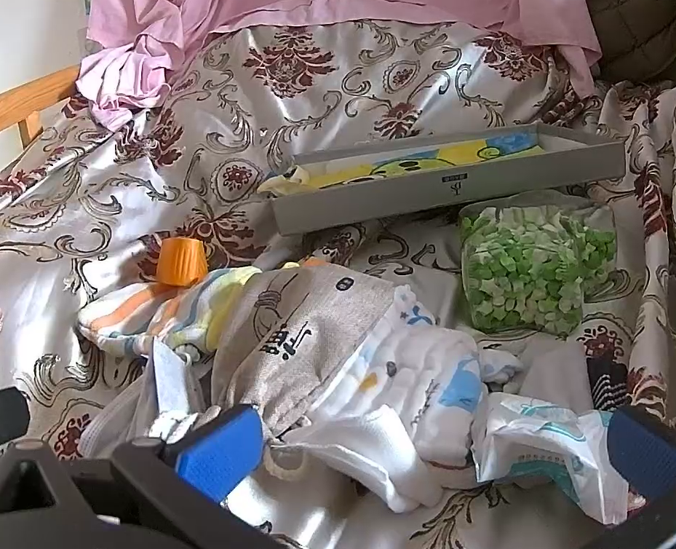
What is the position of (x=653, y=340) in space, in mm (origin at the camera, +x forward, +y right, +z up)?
(305, 202, -43)

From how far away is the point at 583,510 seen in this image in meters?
0.22

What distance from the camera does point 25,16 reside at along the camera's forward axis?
1250 millimetres

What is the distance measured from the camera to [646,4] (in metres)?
0.70

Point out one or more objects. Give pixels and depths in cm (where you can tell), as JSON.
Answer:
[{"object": "grey shallow box", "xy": [451, 182], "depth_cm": 48.7}, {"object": "white printed cloth", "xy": [415, 400], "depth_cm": 30.2}, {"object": "white plastic packet", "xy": [546, 451], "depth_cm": 24.1}, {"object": "striped sock", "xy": [153, 317]}, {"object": "beige printed cloth pouch", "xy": [298, 342], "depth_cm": 30.9}]

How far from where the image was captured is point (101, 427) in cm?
30.2

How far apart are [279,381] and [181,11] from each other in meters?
1.05

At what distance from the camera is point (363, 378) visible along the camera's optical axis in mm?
322

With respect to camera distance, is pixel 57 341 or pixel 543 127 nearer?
pixel 57 341

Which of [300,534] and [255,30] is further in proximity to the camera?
[255,30]

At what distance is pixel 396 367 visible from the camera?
12.90 inches

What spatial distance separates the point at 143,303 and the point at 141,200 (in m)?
0.22

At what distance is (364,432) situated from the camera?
25.3cm

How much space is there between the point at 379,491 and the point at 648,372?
0.576 feet

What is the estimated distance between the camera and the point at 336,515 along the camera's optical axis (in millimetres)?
272

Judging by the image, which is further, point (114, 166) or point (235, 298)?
point (114, 166)

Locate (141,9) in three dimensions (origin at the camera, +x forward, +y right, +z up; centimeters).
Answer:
(113.6, -49.8, 62.5)

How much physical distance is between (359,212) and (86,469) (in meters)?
0.43
